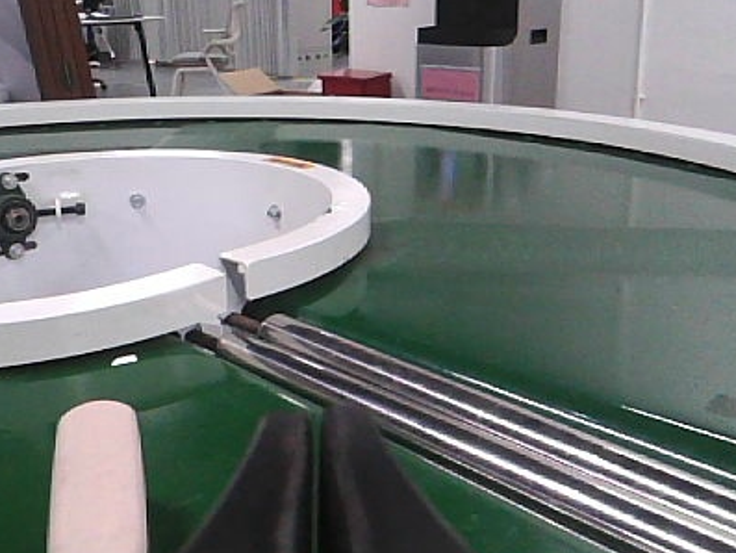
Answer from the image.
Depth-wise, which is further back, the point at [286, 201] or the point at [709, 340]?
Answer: I'd go with the point at [286, 201].
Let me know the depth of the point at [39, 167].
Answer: 110.5 centimeters or so.
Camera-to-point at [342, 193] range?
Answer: I'd estimate 92.4 centimeters.
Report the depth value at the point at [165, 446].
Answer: Looks like 51.7 centimeters.
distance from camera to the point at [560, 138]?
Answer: It's about 140.3 centimeters away.
